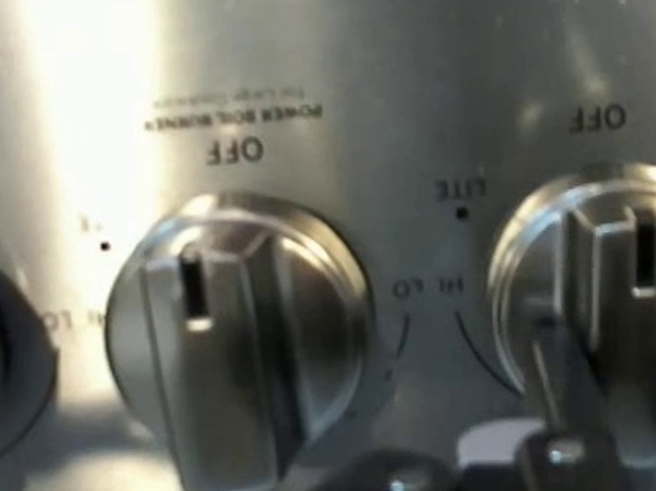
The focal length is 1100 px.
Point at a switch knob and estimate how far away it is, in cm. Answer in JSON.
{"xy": [237, 300], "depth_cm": 15.3}
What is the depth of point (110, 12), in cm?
17.7
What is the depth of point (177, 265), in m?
0.15
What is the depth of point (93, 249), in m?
0.19
